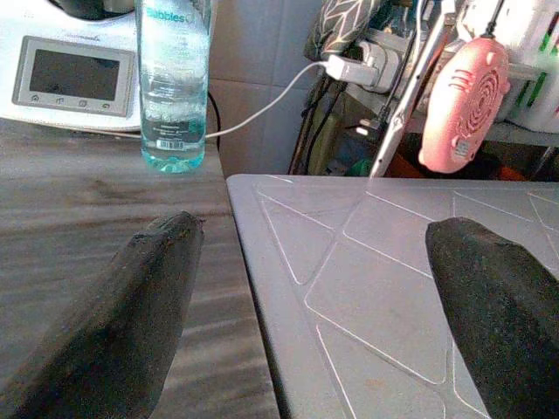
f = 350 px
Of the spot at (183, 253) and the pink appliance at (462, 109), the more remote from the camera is the pink appliance at (462, 109).
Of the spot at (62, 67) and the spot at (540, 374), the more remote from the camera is the spot at (62, 67).
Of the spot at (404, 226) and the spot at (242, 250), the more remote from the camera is the spot at (404, 226).
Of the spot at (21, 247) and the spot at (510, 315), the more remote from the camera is the spot at (21, 247).
